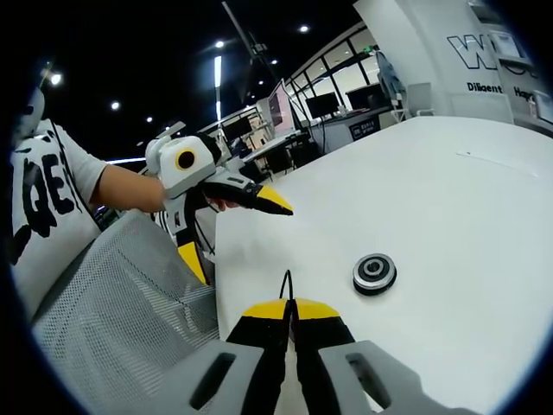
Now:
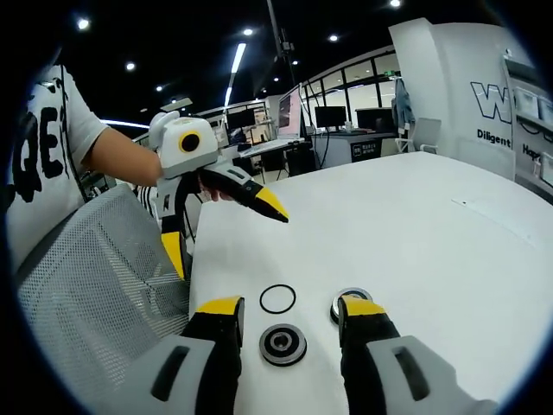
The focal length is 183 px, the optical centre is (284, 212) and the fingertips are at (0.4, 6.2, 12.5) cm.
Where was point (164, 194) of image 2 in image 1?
[173, 212]
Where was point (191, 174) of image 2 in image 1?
[194, 189]
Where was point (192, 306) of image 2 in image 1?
[220, 308]
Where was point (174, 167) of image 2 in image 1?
[176, 186]
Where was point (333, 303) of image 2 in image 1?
[355, 275]
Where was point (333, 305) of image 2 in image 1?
[355, 277]
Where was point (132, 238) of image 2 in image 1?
[152, 256]
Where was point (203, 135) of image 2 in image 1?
[196, 150]
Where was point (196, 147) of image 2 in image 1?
[193, 163]
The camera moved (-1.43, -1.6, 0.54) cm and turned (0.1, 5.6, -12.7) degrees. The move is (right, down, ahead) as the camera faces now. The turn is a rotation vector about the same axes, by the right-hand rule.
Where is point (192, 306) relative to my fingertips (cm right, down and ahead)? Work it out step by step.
In image 1: (220, 308)
Lens distortion: too large to triangulate
Estimated depth ≈ 20.0 cm
Right of the camera ≈ -12.4 cm
Down from the camera ≈ 12.7 cm
From the fingertips = (right, down, depth) - fingertips = (-12.4, 12.7, 20.0) - (0.4, 6.2, 12.5) = (-12.8, 6.5, 7.5) cm
If I closed now, would that point be between the fingertips? no
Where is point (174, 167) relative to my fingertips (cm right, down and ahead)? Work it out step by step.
In image 1: (176, 186)
Lens distortion: too large to triangulate
Estimated depth ≈ 18.5 cm
Right of the camera ≈ -13.1 cm
Down from the camera ≈ -5.3 cm
From the fingertips = (right, down, depth) - fingertips = (-13.1, -5.3, 18.5) - (0.4, 6.2, 12.5) = (-13.5, -11.5, 6.0) cm
If I closed now, would that point be between the fingertips? no
